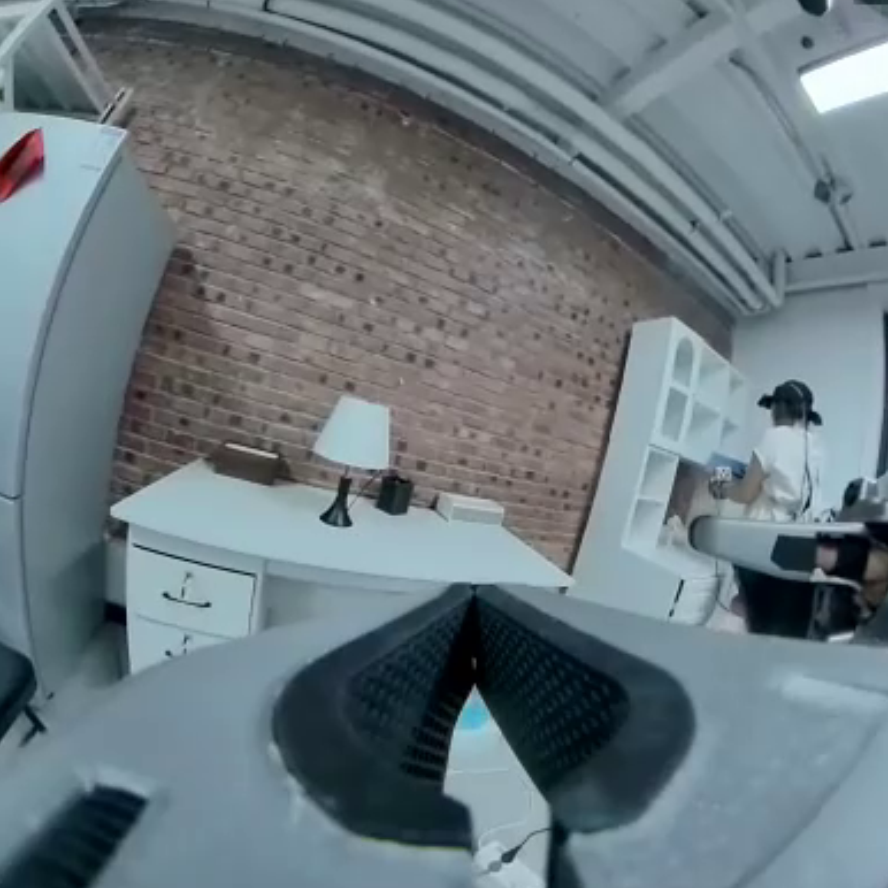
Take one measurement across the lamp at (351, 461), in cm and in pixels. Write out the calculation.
True size ≈ 15.5 cm
Opposite edges: (330, 461), (387, 461)
Apparent size = 387 − 330 = 57 px
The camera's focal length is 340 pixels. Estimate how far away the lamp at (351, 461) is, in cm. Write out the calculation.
Depth = focal length × true size ÷ apparent size = 340 × 15.5 ÷ 57 = 92.5 cm
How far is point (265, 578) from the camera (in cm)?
71.5
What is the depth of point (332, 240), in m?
1.197
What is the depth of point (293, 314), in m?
1.168
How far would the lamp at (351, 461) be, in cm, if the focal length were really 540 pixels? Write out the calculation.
Depth = focal length × true size ÷ apparent size = 540 × 15.5 ÷ 57 = 146.8 cm
